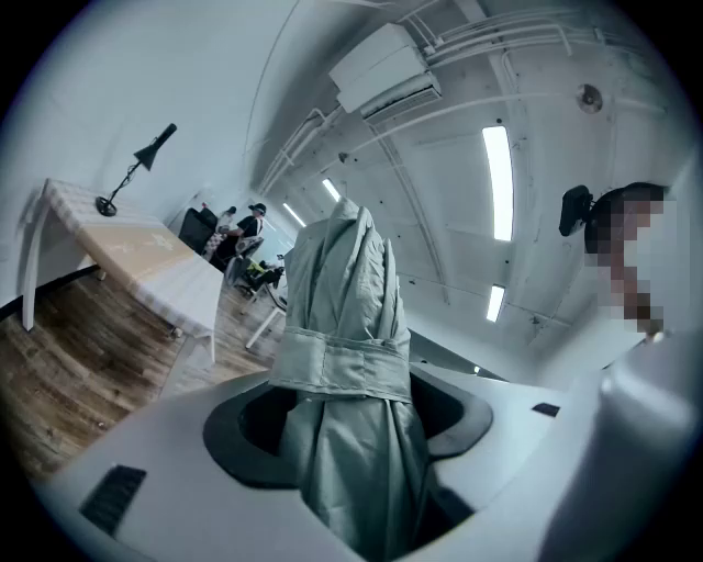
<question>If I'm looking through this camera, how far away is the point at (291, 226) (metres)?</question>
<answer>About 5.44 meters from the camera.</answer>
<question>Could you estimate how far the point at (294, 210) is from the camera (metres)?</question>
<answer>5.41 meters from the camera.</answer>
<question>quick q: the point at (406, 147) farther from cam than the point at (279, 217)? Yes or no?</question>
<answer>no</answer>
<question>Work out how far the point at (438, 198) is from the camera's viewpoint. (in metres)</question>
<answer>Somewhere near 2.21 meters.</answer>
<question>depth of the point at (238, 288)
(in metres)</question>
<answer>3.81 meters or so.</answer>
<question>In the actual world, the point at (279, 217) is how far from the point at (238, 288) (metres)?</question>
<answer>My estimate is 2.80 meters.</answer>
